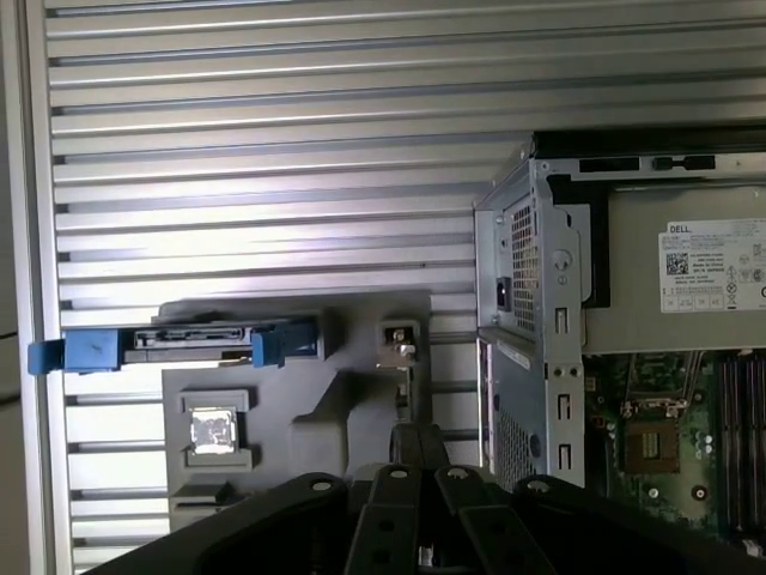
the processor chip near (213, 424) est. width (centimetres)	3.6
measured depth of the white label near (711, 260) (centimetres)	21.9
